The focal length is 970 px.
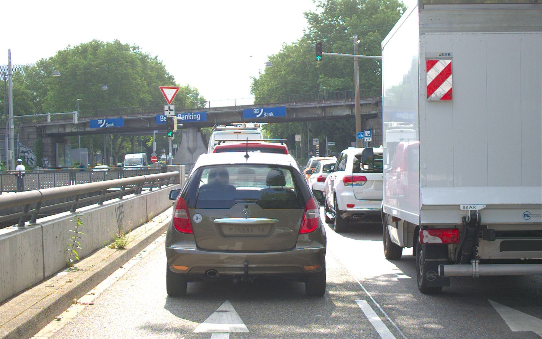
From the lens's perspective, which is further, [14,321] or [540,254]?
[540,254]

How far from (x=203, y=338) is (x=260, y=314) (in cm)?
145

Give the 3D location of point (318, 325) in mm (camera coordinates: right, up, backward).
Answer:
(461, -1470, -8977)

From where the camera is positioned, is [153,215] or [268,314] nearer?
[268,314]

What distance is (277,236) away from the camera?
10.1 meters

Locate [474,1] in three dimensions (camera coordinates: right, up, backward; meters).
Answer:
(2.06, 1.64, -9.70)

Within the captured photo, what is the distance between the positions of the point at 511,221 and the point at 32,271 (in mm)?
4956

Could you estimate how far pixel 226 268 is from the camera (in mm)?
10122

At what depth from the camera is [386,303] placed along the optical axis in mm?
10333

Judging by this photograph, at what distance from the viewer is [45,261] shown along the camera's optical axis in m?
10.7

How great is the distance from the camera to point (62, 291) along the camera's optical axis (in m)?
10.1

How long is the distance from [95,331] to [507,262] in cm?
478

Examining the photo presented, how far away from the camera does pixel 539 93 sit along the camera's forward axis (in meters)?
9.65

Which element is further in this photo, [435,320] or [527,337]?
[435,320]

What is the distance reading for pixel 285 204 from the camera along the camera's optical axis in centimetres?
1022

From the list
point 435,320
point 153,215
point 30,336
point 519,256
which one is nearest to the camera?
point 30,336

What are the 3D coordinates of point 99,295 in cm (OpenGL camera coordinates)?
(-189, -143, -1075)

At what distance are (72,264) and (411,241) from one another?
15.1 feet

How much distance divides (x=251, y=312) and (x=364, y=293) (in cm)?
179

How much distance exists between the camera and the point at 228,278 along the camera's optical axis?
10612 millimetres

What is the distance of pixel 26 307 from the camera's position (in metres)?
8.93

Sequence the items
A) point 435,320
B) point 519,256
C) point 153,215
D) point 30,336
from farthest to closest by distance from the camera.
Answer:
point 153,215
point 519,256
point 435,320
point 30,336

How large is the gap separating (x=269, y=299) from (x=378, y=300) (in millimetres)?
1195
